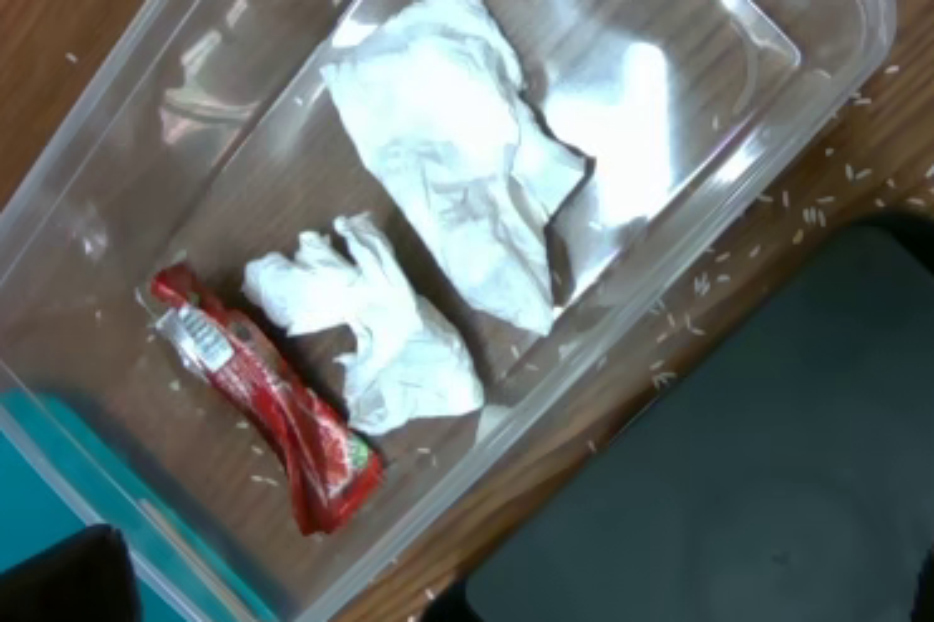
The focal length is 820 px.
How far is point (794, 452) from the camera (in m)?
0.337
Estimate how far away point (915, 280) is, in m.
0.318
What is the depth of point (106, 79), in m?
0.275
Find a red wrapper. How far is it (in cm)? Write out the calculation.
Pixel: (230, 353)
Edge pixels: (177, 265), (353, 512)
Size in pixels = √((353 − 177)² + (512 − 265)²) = 303 px
Actual size ≈ 13.6 cm
Depth = focal length × actual size / size in pixels = 820 × 13.6 / 303 = 36.8 cm
